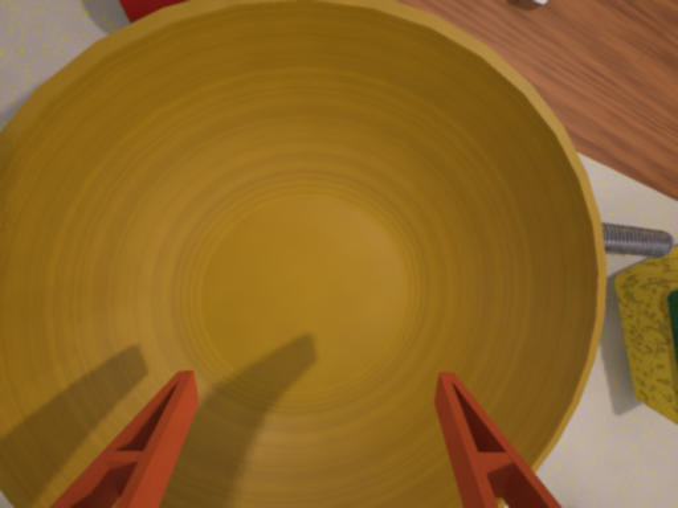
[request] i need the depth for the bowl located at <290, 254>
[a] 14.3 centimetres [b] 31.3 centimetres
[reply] [a]
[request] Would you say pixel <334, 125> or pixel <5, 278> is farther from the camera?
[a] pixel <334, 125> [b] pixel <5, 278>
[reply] [a]
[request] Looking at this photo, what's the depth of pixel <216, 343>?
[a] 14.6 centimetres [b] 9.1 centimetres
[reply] [a]
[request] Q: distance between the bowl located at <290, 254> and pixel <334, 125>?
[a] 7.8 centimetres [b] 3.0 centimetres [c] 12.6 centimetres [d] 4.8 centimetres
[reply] [d]
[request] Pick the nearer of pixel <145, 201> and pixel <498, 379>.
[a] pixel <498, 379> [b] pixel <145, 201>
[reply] [b]
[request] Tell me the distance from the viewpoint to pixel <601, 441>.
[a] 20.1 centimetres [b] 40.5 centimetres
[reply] [a]
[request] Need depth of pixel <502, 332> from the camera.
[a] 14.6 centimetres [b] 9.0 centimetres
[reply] [a]
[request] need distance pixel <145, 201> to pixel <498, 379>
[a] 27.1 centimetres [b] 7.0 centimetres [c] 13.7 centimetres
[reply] [c]
